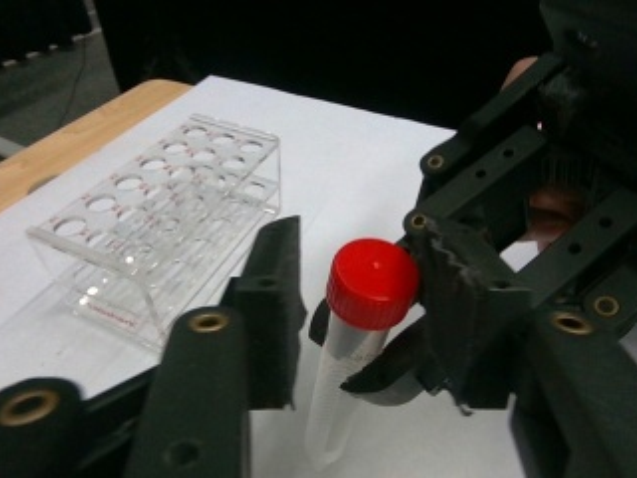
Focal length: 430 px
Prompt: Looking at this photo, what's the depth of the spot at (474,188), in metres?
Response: about 0.138 metres

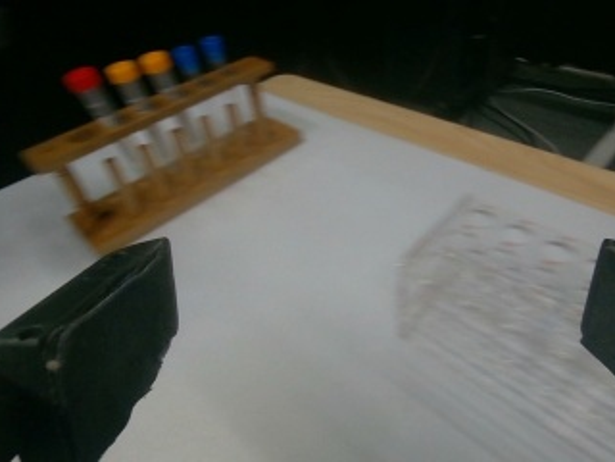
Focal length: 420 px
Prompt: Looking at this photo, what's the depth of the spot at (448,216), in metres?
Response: about 0.254 metres

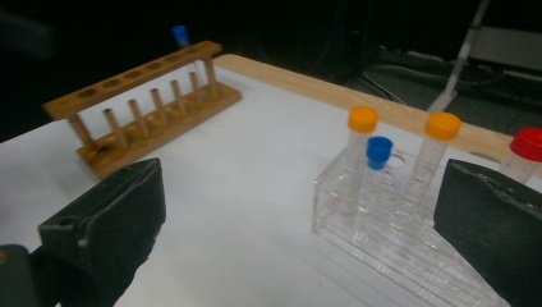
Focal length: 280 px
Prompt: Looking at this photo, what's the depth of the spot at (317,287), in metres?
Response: about 0.229 metres

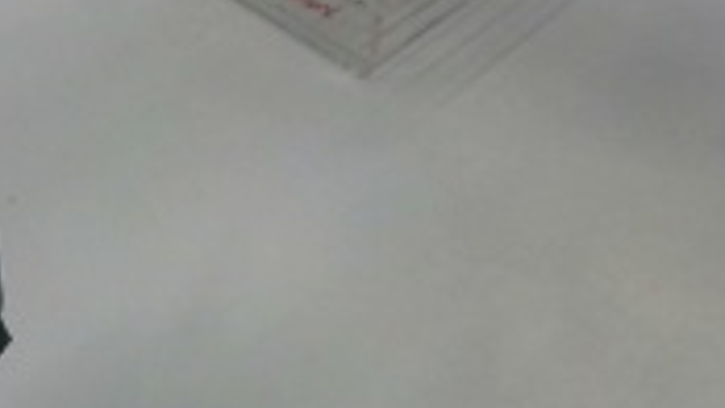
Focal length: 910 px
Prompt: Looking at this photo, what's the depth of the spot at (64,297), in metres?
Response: about 0.262 metres

